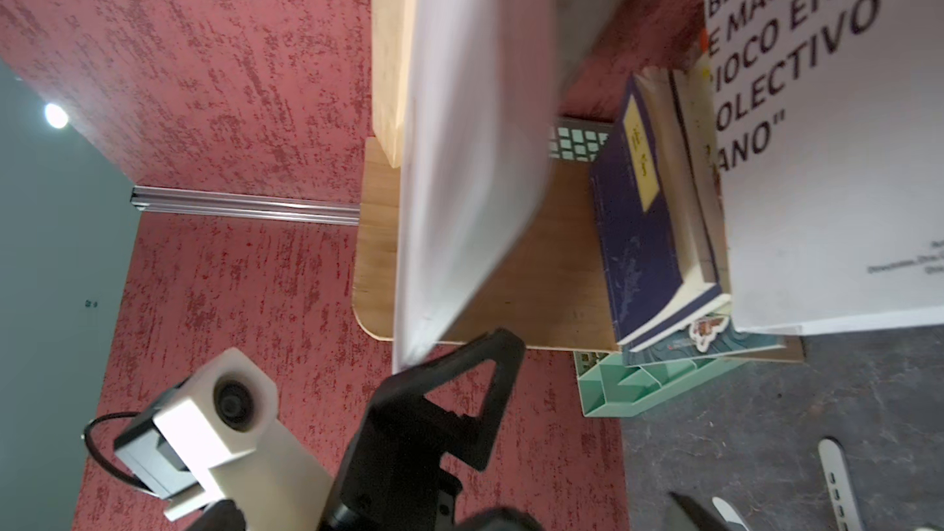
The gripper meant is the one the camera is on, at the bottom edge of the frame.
With the gripper as reference, the white book at (x=892, y=60) sits to the right.
In the wrist camera image, pointing straight at the white book at (x=892, y=60) requires the gripper to move up.
The remaining forward travel before the fingers are even with the white book at (x=892, y=60) is 131 mm.
